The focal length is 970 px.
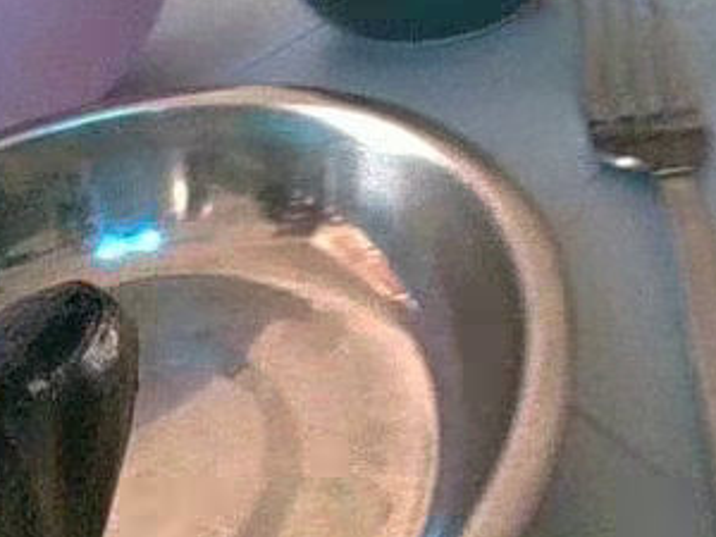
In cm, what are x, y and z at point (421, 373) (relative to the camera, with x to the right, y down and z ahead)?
(1.0, 1.6, 14.4)

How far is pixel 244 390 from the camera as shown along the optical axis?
0.15m

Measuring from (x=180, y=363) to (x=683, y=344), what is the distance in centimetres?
8.0

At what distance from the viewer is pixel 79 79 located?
0.699 ft

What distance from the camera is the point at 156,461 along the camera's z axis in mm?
147

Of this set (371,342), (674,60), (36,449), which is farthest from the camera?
(674,60)

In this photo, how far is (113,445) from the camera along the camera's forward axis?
3.71 inches

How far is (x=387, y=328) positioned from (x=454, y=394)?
21 mm

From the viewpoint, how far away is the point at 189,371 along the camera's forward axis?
0.16 metres

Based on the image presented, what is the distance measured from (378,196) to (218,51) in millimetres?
118

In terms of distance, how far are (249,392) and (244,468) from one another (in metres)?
0.01

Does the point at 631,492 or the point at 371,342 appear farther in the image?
the point at 371,342

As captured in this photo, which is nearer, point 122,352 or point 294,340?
point 122,352

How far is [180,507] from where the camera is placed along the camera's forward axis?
0.455 feet

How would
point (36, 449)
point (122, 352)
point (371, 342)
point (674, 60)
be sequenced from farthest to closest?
point (674, 60) → point (371, 342) → point (122, 352) → point (36, 449)

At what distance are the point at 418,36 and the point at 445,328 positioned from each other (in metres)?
0.11

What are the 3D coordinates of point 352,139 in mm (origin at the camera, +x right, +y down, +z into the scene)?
(-1, -21, 162)

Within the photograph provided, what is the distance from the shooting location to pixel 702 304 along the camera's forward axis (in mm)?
147

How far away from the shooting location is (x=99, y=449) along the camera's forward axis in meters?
0.09

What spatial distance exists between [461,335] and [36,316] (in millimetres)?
68

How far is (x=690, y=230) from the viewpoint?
0.527 feet

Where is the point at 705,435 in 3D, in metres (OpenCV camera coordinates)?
(0.047, 0.022, 0.128)
